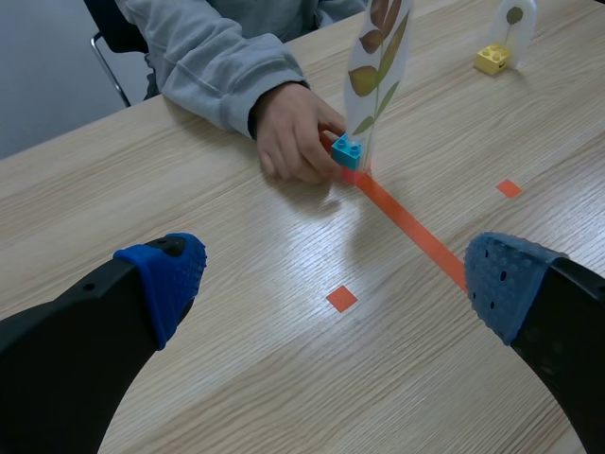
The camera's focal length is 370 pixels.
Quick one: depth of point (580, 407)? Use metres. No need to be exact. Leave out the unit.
0.08
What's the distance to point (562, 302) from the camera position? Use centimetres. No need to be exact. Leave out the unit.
8
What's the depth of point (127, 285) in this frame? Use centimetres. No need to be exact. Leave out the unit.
8
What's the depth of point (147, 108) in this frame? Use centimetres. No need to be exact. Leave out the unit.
50
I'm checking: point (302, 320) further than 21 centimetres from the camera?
Yep.
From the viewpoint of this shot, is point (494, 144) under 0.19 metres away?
Nope.
